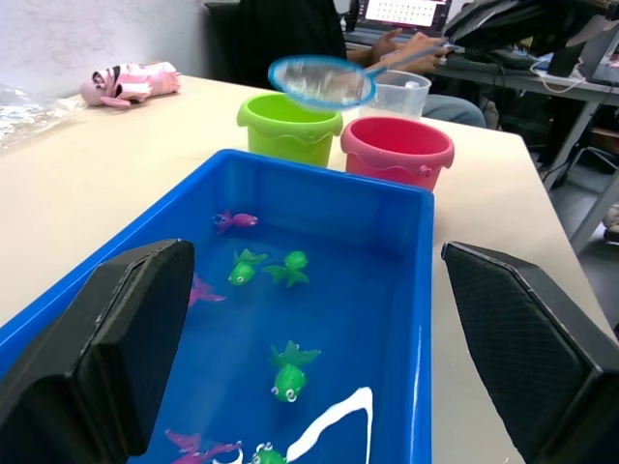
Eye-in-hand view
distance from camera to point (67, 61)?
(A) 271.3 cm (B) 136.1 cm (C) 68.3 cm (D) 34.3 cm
(C)
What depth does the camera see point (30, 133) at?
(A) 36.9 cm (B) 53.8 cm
(B)
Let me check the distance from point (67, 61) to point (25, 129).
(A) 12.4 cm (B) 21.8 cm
(B)
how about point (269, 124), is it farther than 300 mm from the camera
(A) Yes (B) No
(A)
